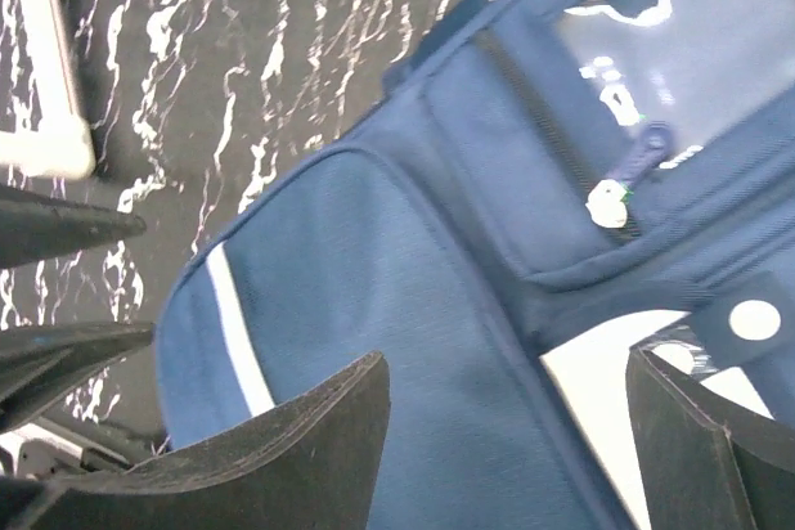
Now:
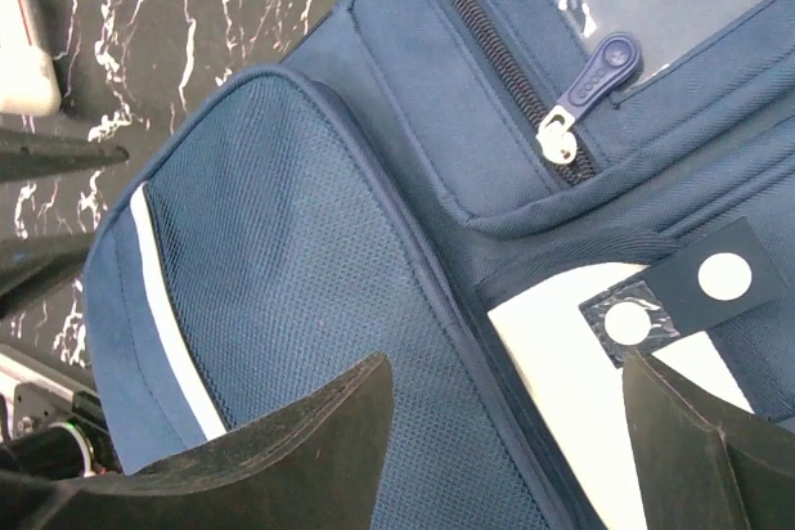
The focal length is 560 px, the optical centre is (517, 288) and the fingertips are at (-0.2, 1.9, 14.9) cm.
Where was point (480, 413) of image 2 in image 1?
[542, 446]
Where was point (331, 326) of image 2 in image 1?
[409, 369]
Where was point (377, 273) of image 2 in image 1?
[451, 321]
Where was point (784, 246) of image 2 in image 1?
out of view
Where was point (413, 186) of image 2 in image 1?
[477, 246]
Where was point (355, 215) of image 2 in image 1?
[430, 271]
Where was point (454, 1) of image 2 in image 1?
[518, 93]
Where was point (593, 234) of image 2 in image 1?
[639, 286]
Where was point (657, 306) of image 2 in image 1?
[699, 347]
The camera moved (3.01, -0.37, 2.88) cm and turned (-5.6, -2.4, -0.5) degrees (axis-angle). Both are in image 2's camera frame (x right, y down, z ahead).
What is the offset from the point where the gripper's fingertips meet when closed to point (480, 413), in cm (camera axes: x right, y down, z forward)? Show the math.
In image 1: (542, 446)
Lens distortion: small
Corrected for the turn = (542, 446) rotated by (5.6, 2.4, 0.5) degrees = (564, 389)
Disparity in x = 564 - 480 = 84 px
Pixels from centre = 564 - 517 = 47 px
Depth = (focal length * move right - pixels from centre * move ahead) / disparity = (560 * 3.01 - 47 * 2.88) / 84 = (1685.6 - 135.36) / 84 = 1550.24 / 84 = 18.5 cm
Right of the camera = (x - centre x) * depth / focal length = (480 - 517) * 18.5 / 560 = -1.2 cm
Down from the camera = (y - centre y) * depth / focal length = (413 - 288) * 18.5 / 560 = 4.1 cm
From the fingertips = (right, down, depth) - fingertips = (-1.2, 4.1, 18.5) - (-0.2, 1.9, 14.9) = (-1.0, 2.2, 3.6) cm
Is that point where the fingertips would close? no
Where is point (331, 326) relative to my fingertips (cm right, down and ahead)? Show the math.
In image 1: (409, 369)
Lens distortion: small
Corrected for the turn = (409, 369) rotated by (5.6, 2.4, 0.5) degrees = (434, 313)
Disparity in x = 434 - 331 = 103 px
Pixels from centre = 434 - 517 = -83 px
Depth = (focal length * move right - pixels from centre * move ahead) / disparity = (560 * 3.01 - (-83) * 2.88) / 103 = (1685.6 - (-239.04)) / 103 = 1924.64 / 103 = 18.7 cm
Right of the camera = (x - centre x) * depth / focal length = (331 - 517) * 18.7 / 560 = -6.2 cm
Down from the camera = (y - centre y) * depth / focal length = (326 - 288) * 18.7 / 560 = 1.3 cm
From the fingertips = (right, down, depth) - fingertips = (-6.2, 1.3, 18.7) - (-0.2, 1.9, 14.9) = (-6.0, -0.6, 3.8) cm
Is that point where the fingertips would close? no
